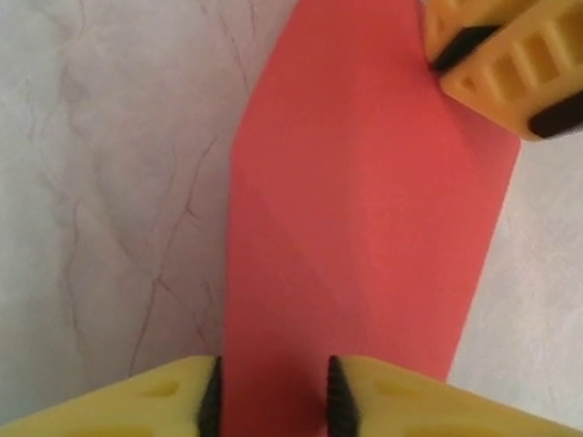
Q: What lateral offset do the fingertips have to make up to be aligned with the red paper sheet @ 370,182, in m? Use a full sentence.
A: I need to move sideways to line up with the red paper sheet @ 370,182, and the move is 0.023 meters to the right.
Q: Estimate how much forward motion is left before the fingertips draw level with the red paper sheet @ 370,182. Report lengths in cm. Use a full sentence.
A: The remaining forward travel before the fingers are even with the red paper sheet @ 370,182 is 6.0 centimeters.
